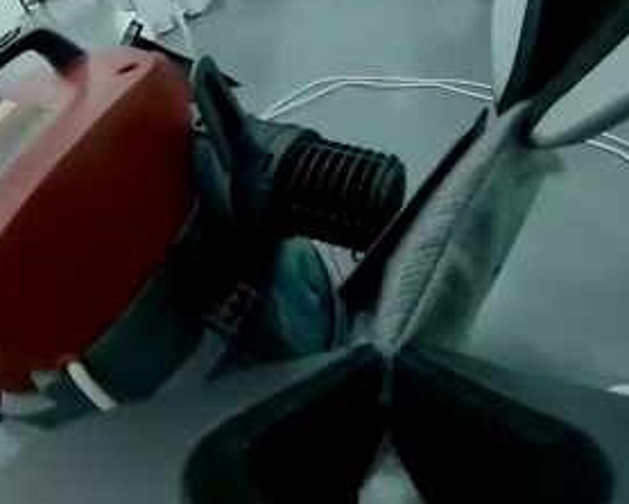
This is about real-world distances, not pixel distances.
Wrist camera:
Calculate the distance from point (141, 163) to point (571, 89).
16.7 cm
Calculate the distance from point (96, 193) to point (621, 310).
62.8 cm
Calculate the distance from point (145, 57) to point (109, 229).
8.8 cm
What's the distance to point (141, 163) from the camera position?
14.1 cm
